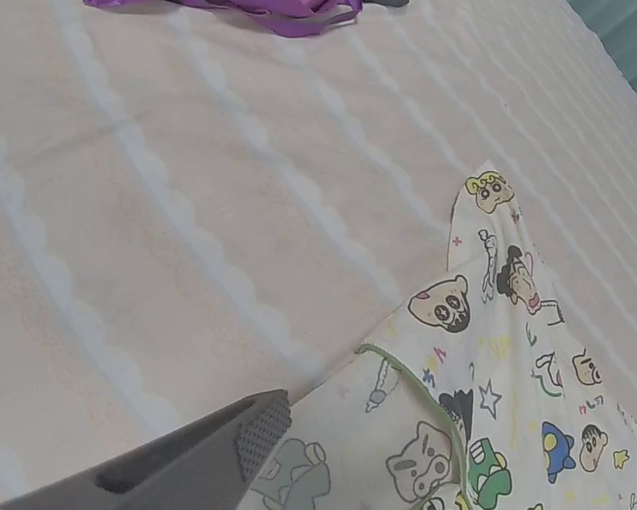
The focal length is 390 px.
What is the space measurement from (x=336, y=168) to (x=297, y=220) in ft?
0.18

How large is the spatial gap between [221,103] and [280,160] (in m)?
0.06

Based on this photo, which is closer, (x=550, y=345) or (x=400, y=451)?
(x=400, y=451)

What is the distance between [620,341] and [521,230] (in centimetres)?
20.1

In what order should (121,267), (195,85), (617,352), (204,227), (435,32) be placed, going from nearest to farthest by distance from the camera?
(121,267)
(204,227)
(195,85)
(617,352)
(435,32)

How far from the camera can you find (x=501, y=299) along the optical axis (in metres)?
0.29

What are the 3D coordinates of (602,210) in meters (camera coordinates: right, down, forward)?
(0.385, -0.055, 0.432)

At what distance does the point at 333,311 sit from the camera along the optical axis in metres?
0.25

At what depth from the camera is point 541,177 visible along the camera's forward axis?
391mm

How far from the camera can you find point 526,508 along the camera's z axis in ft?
0.75

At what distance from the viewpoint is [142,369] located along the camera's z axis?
0.662 ft

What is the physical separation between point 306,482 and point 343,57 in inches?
12.96

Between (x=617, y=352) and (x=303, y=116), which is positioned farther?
(x=617, y=352)

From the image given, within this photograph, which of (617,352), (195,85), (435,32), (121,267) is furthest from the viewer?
(435,32)

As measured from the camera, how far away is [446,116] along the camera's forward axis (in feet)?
1.18

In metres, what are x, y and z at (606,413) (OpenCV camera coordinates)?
(0.263, 0.168, 0.294)

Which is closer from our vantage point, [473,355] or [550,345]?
[473,355]

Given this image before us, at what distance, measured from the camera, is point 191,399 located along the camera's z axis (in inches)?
8.09

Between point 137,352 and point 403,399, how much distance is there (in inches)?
6.02

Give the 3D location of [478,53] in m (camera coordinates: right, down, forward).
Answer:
(0.196, -0.268, 0.436)

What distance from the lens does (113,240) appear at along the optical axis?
218 mm

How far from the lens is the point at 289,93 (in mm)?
296

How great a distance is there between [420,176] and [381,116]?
6.4 centimetres
